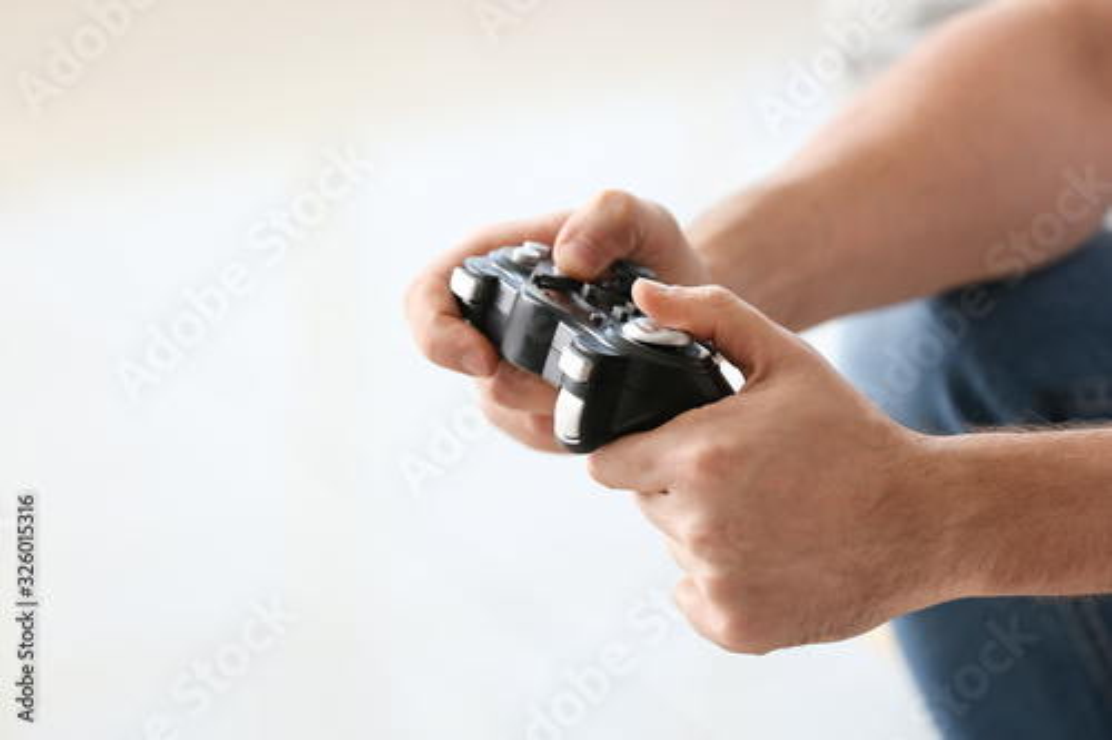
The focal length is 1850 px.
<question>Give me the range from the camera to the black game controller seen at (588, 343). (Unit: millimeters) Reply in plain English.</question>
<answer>The black game controller seen at (588, 343) sits 699 mm from the camera.</answer>
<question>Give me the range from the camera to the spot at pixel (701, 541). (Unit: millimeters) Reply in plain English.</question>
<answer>The spot at pixel (701, 541) sits 695 mm from the camera.</answer>
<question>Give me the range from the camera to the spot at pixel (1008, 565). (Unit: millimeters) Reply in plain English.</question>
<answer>The spot at pixel (1008, 565) sits 718 mm from the camera.</answer>
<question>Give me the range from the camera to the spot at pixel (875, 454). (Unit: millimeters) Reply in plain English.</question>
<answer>The spot at pixel (875, 454) sits 702 mm from the camera.</answer>
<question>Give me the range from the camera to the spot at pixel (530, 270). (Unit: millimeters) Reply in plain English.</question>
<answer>The spot at pixel (530, 270) sits 798 mm from the camera.</answer>
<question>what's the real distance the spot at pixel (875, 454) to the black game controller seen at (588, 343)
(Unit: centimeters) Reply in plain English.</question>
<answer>The direct distance between the spot at pixel (875, 454) and the black game controller seen at (588, 343) works out to 11.6 cm.</answer>
